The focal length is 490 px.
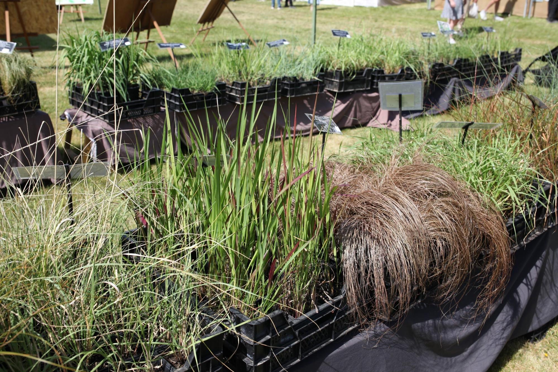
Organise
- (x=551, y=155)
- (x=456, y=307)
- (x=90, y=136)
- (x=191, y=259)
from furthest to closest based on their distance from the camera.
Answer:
(x=90, y=136), (x=551, y=155), (x=456, y=307), (x=191, y=259)

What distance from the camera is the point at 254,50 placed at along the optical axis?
4.70m

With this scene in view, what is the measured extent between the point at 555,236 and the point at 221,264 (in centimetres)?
178

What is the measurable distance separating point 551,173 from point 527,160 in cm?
18

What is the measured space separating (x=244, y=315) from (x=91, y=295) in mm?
440

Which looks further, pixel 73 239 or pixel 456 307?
pixel 456 307

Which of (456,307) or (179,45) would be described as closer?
(456,307)

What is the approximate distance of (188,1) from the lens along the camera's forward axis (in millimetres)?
15273

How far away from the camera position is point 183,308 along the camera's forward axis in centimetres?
147

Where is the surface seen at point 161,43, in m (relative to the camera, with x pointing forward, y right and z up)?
(4.14, -1.00, 1.21)

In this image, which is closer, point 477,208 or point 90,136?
point 477,208

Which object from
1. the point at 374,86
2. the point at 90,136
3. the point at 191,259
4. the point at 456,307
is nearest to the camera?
the point at 191,259

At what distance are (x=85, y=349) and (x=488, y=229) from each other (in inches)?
60.0

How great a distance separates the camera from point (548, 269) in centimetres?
247

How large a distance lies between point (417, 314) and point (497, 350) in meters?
0.65

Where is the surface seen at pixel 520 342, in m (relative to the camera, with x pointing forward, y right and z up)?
(2.56, 1.27, -0.82)

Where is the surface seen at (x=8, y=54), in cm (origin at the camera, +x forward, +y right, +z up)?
(363, -201, 98)

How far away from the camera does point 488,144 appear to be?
2.58 meters

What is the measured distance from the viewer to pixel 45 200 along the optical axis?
68.2 inches

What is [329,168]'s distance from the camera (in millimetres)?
2281

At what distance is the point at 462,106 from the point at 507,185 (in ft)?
3.22

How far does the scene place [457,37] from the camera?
6.95m

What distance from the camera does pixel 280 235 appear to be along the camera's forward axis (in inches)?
71.9
